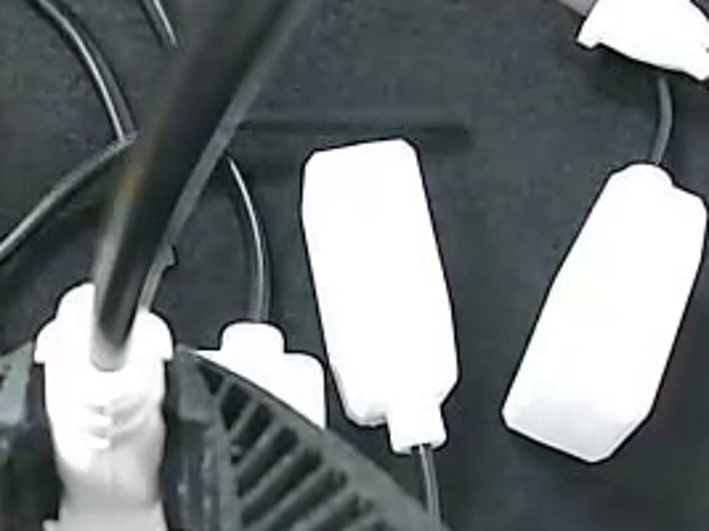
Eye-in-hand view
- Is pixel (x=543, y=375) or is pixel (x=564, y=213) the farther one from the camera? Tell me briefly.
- Pixel (x=564, y=213) is the more distant one.
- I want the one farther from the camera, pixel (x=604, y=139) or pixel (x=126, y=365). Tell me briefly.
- Pixel (x=604, y=139).
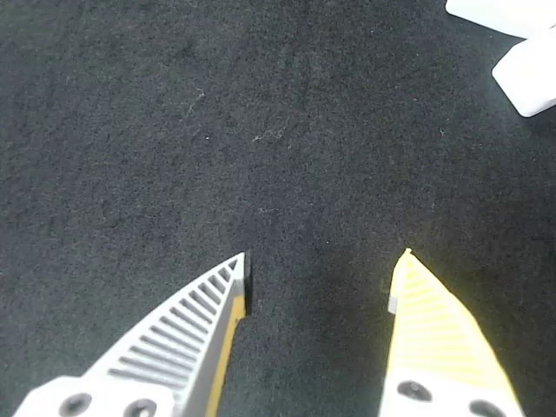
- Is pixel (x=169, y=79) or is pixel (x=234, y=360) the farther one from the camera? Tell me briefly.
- Pixel (x=169, y=79) is the more distant one.
